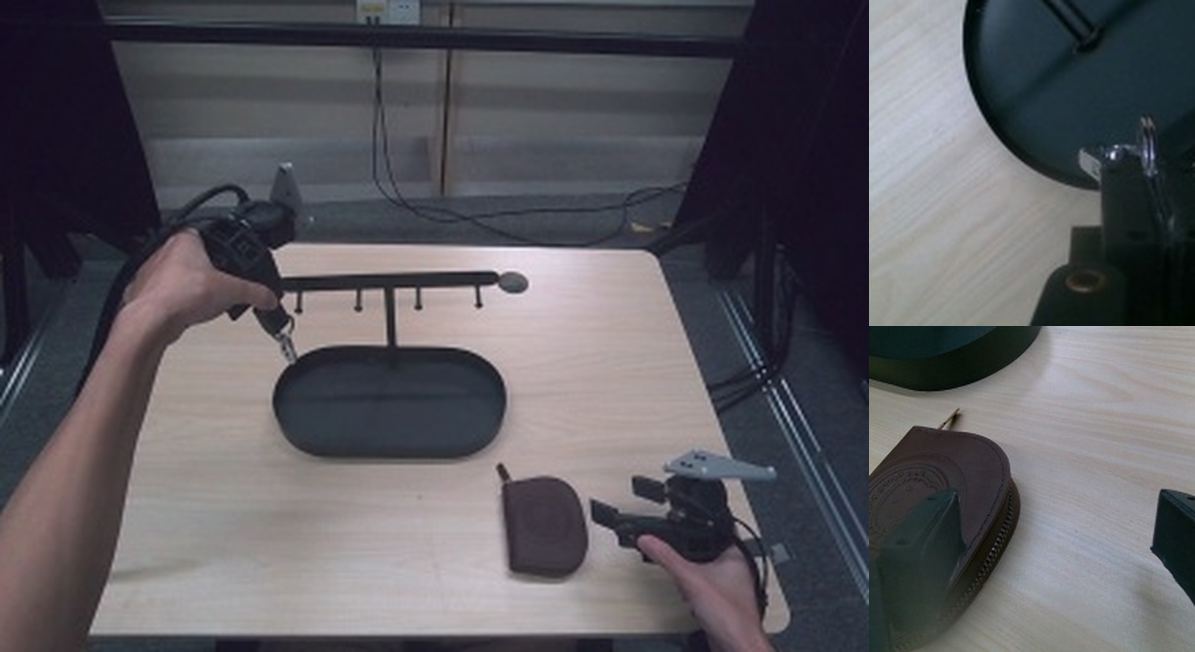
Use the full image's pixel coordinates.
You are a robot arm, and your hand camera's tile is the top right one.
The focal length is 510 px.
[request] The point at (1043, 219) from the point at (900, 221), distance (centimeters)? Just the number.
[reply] 8.2
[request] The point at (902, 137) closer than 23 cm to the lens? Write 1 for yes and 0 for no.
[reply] 0
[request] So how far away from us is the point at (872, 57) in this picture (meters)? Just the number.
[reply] 0.294
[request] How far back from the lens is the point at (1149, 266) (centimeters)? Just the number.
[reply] 8.1
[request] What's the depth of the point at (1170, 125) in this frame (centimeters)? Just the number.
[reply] 29.1
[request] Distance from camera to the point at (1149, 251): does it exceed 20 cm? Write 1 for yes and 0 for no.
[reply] 0
